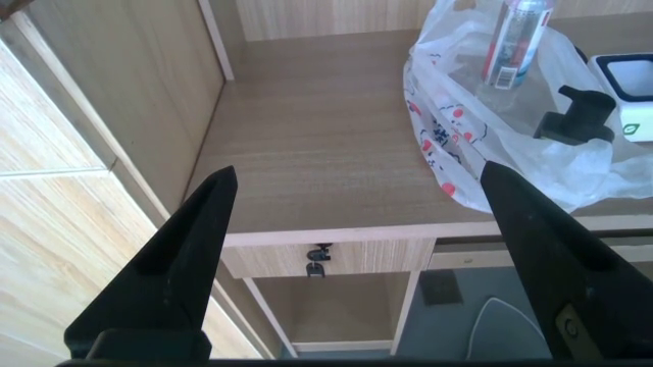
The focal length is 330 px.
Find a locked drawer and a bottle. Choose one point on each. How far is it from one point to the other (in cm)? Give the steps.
Locked drawer: at (393, 255), depth ≈ 44.6 cm
Bottle: at (513, 61), depth ≈ 41.8 cm
Difference across the image ≈ 28.9 cm
Depth difference = 44.6 - 41.8 = 2.8 cm
Distance = √(difference across the image² + depth difference²) = √(28.9² + 2.8²) = 29.0 cm
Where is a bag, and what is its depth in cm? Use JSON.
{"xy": [474, 122], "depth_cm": 35.1}
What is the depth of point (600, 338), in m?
0.072
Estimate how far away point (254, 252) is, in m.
0.433
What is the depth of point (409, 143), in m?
0.448
